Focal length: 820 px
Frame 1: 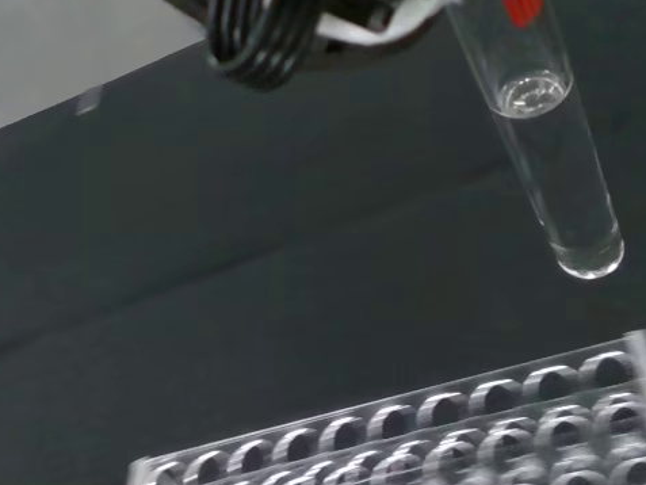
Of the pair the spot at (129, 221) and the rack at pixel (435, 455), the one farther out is the spot at (129, 221).
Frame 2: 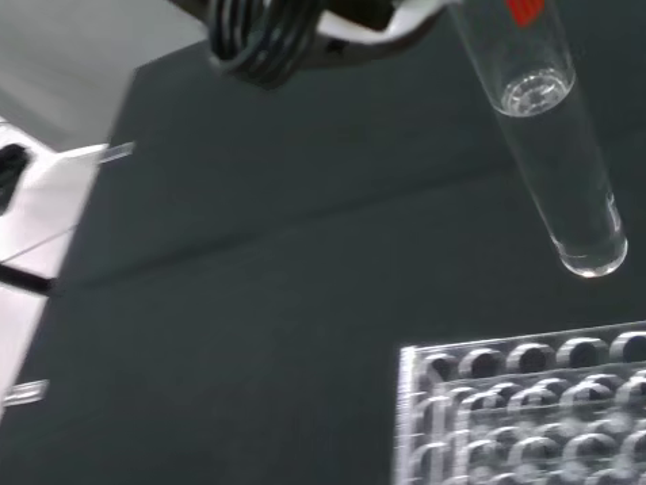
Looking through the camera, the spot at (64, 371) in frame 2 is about 666 millimetres away.
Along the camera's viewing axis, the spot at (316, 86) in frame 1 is 694 millimetres out.
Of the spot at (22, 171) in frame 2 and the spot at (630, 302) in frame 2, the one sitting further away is the spot at (22, 171) in frame 2.
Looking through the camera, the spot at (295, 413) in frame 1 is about 488 millimetres away.
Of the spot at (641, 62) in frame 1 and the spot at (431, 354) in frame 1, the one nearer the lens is the spot at (431, 354) in frame 1.
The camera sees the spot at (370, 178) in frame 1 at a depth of 594 millimetres.
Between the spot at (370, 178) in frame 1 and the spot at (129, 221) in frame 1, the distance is 212 millimetres.
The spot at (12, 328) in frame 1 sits 644 millimetres from the camera.
